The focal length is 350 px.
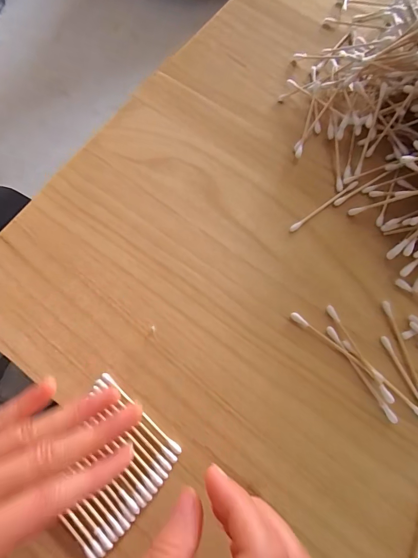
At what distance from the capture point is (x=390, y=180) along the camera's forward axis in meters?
0.271

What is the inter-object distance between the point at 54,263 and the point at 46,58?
970 millimetres

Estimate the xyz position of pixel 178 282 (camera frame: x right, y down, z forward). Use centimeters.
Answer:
(-2.2, 0.2, 25.5)

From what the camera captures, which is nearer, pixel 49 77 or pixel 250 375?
pixel 250 375

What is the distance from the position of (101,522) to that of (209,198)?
0.228m

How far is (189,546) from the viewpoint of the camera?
0.495 feet

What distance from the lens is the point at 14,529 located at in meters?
0.156

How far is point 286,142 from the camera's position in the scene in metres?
0.288

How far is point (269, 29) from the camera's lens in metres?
0.323

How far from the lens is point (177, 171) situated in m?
0.279

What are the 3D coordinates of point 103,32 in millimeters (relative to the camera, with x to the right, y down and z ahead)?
(-302, -704, 991)

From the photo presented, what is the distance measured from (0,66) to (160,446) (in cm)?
111.0

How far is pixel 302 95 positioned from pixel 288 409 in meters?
0.253

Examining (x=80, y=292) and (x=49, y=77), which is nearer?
(x=80, y=292)

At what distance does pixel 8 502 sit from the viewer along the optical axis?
0.161 m

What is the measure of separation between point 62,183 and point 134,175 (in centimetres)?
5.7

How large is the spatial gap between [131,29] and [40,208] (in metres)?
0.950

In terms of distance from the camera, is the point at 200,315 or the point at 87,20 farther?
the point at 87,20

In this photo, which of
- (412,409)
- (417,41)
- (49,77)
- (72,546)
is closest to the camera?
(72,546)

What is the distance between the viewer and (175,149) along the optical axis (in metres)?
0.285

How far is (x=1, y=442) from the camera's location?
0.179 m

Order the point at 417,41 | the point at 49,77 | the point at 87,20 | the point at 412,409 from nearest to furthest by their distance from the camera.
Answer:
the point at 412,409 → the point at 417,41 → the point at 49,77 → the point at 87,20

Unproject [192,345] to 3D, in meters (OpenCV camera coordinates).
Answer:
(-0.011, 0.046, 0.241)
